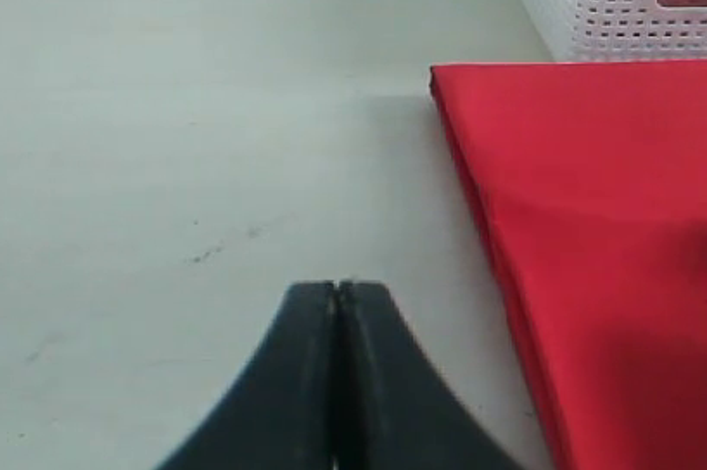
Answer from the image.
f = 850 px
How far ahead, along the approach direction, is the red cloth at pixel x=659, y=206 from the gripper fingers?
The red cloth at pixel x=659, y=206 is 25.1 centimetres ahead.
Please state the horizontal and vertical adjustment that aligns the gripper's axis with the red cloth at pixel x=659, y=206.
Move 14.6 centimetres right and 10.3 centimetres down.
